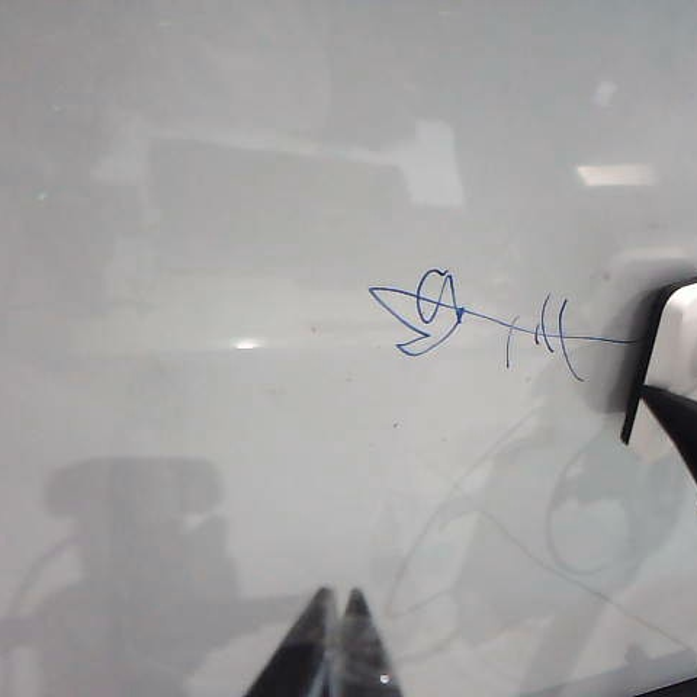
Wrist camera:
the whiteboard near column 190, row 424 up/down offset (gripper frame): 0.126 m down
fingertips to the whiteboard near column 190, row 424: 0.278 m
